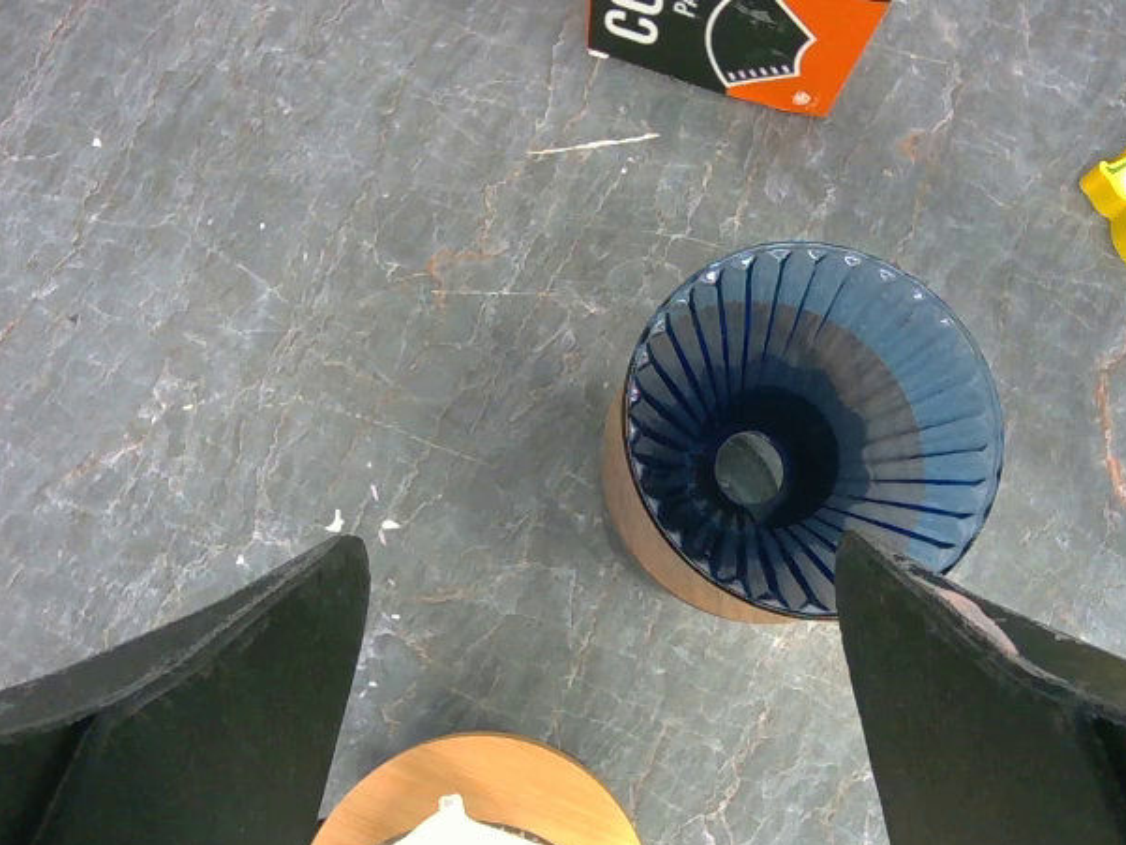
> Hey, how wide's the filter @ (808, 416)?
95 mm
